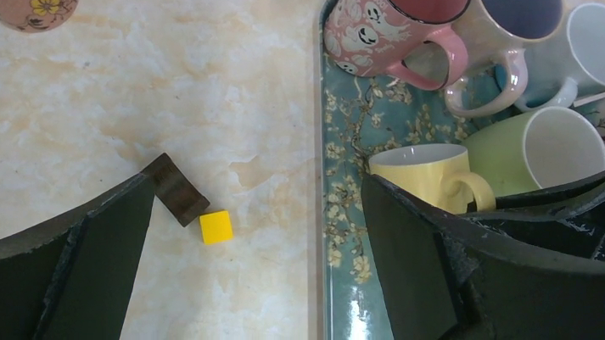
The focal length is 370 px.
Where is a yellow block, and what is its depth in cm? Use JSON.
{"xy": [216, 227], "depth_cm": 31.2}
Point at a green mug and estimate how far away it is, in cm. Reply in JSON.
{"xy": [539, 151], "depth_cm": 34.5}
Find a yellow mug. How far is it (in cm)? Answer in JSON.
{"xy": [426, 168], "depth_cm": 28.1}
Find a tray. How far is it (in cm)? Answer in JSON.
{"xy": [381, 115], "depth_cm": 38.4}
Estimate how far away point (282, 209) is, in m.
0.35
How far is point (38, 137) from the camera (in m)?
0.32
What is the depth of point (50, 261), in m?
0.07
